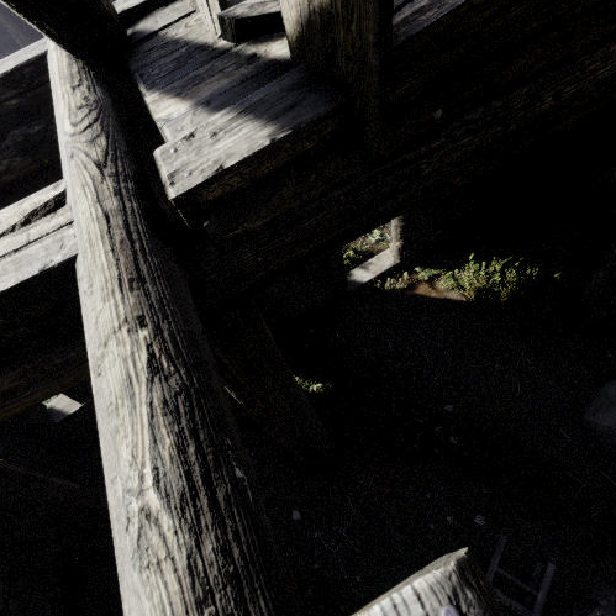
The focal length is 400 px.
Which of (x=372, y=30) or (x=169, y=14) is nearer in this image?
(x=372, y=30)

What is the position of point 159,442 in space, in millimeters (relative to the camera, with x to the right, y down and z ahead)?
(-393, 353, 1019)

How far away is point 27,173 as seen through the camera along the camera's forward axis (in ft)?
11.3

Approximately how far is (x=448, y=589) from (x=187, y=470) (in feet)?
2.03

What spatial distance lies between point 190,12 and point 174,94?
1095mm

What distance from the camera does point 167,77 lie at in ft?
7.79

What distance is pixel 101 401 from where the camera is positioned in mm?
1153

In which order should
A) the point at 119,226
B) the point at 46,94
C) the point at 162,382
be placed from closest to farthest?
the point at 162,382 → the point at 119,226 → the point at 46,94

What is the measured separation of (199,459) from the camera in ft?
3.34

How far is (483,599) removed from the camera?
2.64 feet

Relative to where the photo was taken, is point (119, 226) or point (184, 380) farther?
point (119, 226)

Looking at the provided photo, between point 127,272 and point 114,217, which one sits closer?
point 127,272

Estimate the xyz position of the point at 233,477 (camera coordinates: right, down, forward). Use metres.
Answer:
(-0.20, 0.45, 1.04)

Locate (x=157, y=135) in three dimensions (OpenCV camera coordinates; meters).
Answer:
(-1.49, -1.71, 3.74)

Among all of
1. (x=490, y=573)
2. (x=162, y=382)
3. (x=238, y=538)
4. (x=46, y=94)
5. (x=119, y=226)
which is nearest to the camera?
(x=238, y=538)

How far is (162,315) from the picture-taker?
51.4 inches

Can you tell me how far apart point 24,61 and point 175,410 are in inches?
134

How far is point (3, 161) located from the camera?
3222mm

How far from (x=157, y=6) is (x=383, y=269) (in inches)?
227

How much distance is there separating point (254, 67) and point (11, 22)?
454 inches

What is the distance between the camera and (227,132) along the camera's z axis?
1.68m

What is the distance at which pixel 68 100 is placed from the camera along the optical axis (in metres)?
2.17

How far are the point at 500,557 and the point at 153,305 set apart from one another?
5.86m
